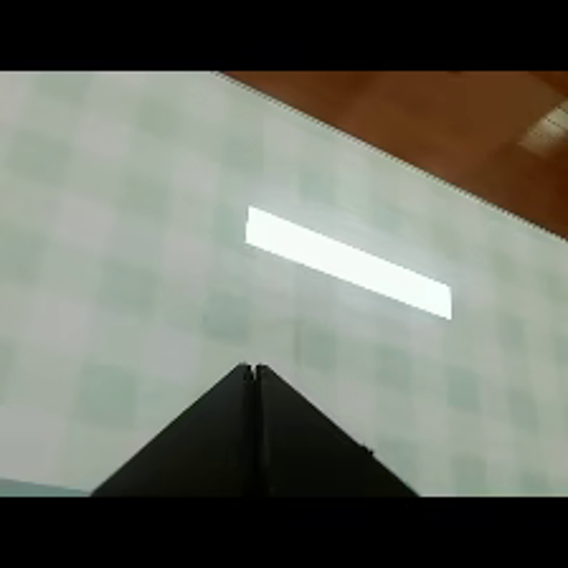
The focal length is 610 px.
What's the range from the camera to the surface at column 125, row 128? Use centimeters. Approx. 47.8 cm
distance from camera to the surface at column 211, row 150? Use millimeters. Approx. 513 mm
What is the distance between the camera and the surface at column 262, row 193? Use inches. Approx. 20.5 in
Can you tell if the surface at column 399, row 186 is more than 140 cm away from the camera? No
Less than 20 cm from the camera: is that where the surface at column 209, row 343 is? No
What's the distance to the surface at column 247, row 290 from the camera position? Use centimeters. Approx. 47.2 cm
